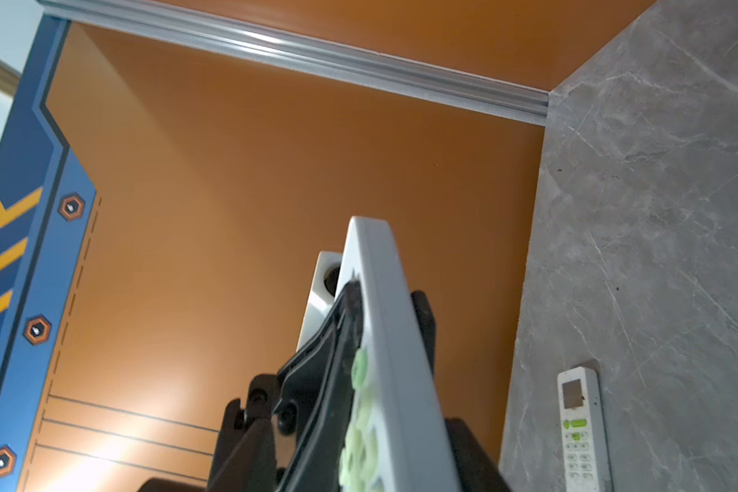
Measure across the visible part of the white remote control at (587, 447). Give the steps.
Actual size ≈ 4.9 cm
Edges: (563, 451), (606, 445)
Apparent size = sqrt((606 - 563)^2 + (451 - 445)^2) = 43 px
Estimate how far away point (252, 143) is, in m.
0.673
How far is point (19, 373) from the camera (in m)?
0.633
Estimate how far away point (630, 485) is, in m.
0.354
